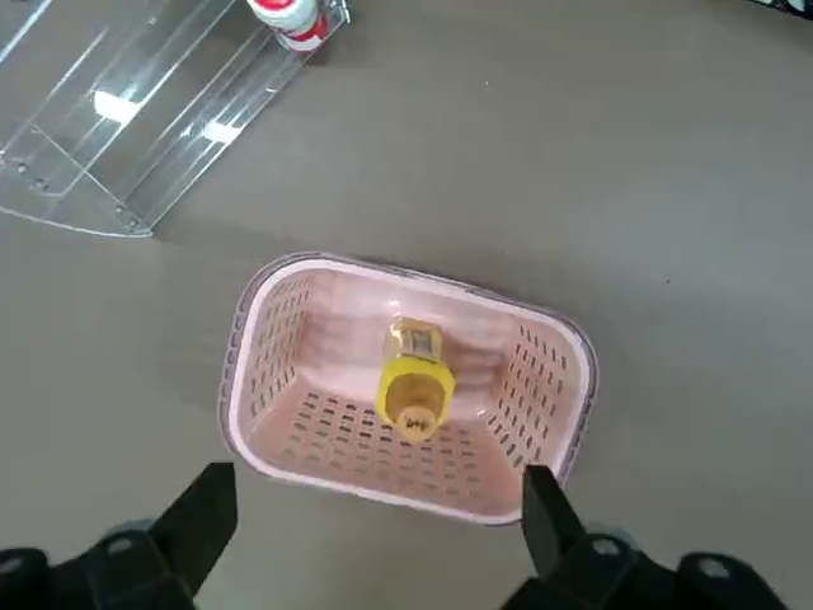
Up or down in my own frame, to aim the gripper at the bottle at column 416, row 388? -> It's down in the gripper's frame.
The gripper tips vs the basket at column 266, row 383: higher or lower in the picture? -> The gripper tips are lower in the picture.
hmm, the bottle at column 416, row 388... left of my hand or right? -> Right for the bottle at column 416, row 388.
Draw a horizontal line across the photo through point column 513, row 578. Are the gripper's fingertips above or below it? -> In the photo, the gripper's fingertips are above point column 513, row 578.
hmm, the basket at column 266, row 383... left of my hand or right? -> Left for the basket at column 266, row 383.
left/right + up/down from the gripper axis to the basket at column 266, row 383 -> Go 13.0 centimeters to the left and 5.4 centimeters down.
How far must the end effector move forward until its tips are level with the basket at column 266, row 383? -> 29.8 centimeters ahead.
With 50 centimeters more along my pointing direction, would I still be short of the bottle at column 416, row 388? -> no
